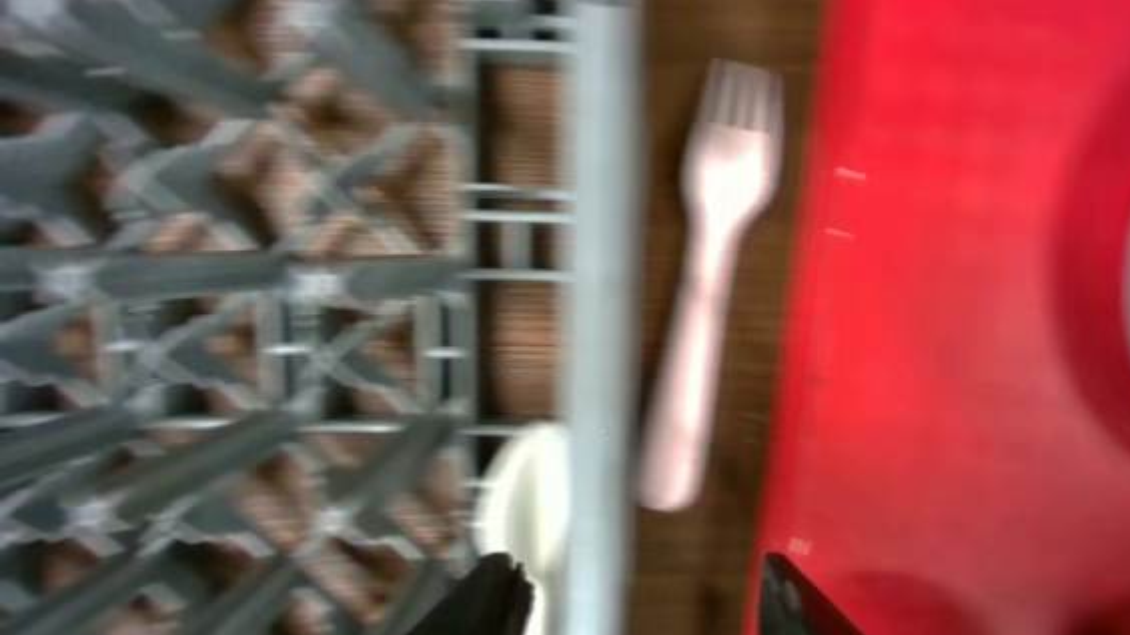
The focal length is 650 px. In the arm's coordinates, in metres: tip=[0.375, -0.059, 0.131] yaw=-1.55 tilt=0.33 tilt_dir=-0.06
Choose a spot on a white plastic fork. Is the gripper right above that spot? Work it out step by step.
White plastic fork: at (736, 137)
Going straight down, the gripper lands at: (629, 399)
Gap right in the picture ≈ 0.036 m
Gap up in the picture ≈ 0.091 m
Picture right, in the arm's axes = (cos(yaw), sin(yaw)) = (cos(-1.55), sin(-1.55)) = (0.021, -1.000)
Picture up, in the arm's axes = (-sin(yaw), cos(yaw)) = (1.000, 0.021)
Move = gap right · picture right + gap up · picture up = 0.036 · (0.021, -1.000) + 0.091 · (1.000, 0.021) = (0.092, -0.034) m
Target = tip + move = (0.375, -0.059) + (0.092, -0.034) = (0.467, -0.093) m
Distance to move = √(0.092² + (-0.034)²) = 0.098 m
Lined up (within 0.02 m)? 0.098 ≥ 0.02, so no
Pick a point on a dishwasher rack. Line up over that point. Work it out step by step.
Dishwasher rack: at (203, 533)
Going straight down, the gripper lands at: (629, 399)
Gap right in the picture ≈ -0.145 m
Gap up in the picture ≈ -0.044 m
Picture right, in the arm's axes = (cos(yaw), sin(yaw)) = (cos(-1.55), sin(-1.55)) = (0.021, -1.000)
Picture up, in the arm's axes = (-sin(yaw), cos(yaw)) = (1.000, 0.021)
Move = gap right · picture right + gap up · picture up = -0.145 · (0.021, -1.000) + (-0.044) · (1.000, 0.021) = (-0.047, 0.144) m
Target = tip + move = (0.375, -0.059) + (-0.047, 0.144) = (0.328, 0.085) m
Distance to move = √((-0.047)² + 0.144²) = 0.151 m
Lined up to begin with (within 0.02 m)? 0.151 ≥ 0.02, so no
